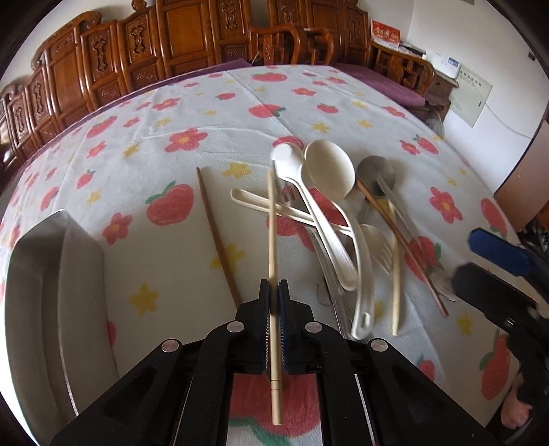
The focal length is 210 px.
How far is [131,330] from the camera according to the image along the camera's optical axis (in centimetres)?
11.7

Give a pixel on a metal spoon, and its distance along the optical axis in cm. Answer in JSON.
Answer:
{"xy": [376, 170], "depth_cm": 18.9}

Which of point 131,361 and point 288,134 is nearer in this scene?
point 131,361

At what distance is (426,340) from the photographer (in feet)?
0.385

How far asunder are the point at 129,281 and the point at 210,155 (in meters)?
0.152

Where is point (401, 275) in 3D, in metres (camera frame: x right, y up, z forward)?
(0.104, -0.034, 0.147)

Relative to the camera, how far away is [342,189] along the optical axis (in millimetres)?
177

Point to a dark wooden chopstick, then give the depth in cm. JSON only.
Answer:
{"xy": [215, 237], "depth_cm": 16.1}

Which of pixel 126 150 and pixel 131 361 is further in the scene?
pixel 126 150

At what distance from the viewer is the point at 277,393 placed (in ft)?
0.294

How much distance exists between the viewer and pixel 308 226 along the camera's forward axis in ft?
0.543

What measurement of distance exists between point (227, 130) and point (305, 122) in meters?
0.105

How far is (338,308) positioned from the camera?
134 millimetres

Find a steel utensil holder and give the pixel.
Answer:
(51,274)

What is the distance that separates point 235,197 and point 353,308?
130 millimetres

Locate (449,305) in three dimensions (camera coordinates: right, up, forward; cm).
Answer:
(15.5, -6.4, 13.1)

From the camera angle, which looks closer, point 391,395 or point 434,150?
point 391,395

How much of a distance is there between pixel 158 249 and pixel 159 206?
47 mm

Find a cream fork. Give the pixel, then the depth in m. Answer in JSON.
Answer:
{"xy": [377, 246], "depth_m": 0.142}

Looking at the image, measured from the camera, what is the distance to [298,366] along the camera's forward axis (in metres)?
0.064

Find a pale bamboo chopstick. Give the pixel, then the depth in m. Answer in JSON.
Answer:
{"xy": [272, 233], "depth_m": 0.148}

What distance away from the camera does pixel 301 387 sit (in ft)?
0.348
